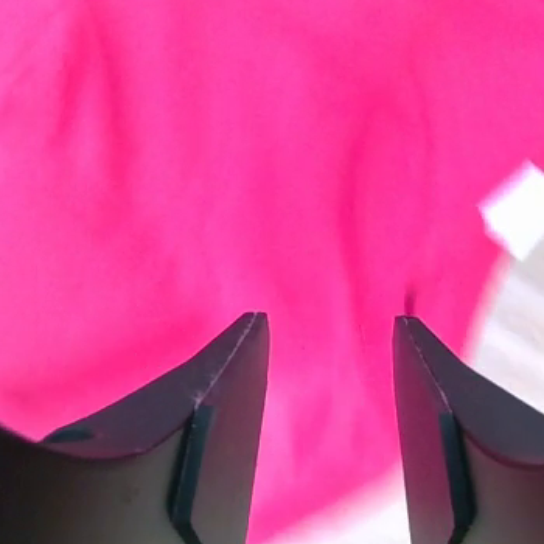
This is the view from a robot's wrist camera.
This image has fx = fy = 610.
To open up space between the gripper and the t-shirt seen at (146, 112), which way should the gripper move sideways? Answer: right
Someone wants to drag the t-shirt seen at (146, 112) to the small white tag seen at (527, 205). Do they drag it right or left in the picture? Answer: right
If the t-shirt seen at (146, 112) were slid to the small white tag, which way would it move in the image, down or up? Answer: down
